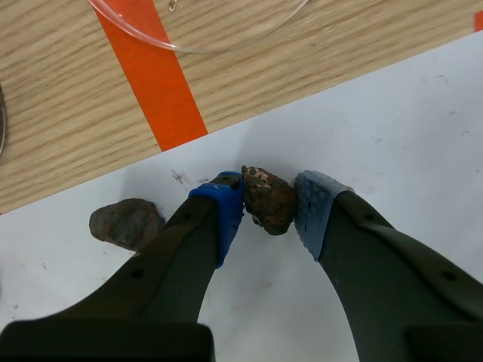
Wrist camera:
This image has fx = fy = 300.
Input: Which direction would be a mistaken instruction for sliding from the rough brown rock at pixel (269, 196) over to the small dark-brown stone at pixel (130, 222) in this image, right or left?
Output: Right.
Input: With x set to the white slab at pixel (395, 132)'s center column, would img[:, :x] contain the small dark-brown stone at pixel (130, 222)'s center?
Output: Yes.
Input: If the arm slides the white slab at pixel (395, 132) to the left in the image, does that move it toward or away from the rough brown rock at pixel (269, 196)?
Output: Toward.
Input: A horizontal line sweeps down the photo from the top edge. Which of the rough brown rock at pixel (269, 196) or the white slab at pixel (395, 132) does it touch first?
Output: The white slab.
Input: If paint floods the photo upward from the bottom, does the rough brown rock at pixel (269, 196) stay clear of it longer than the white slab at pixel (395, 132)?
Output: No.
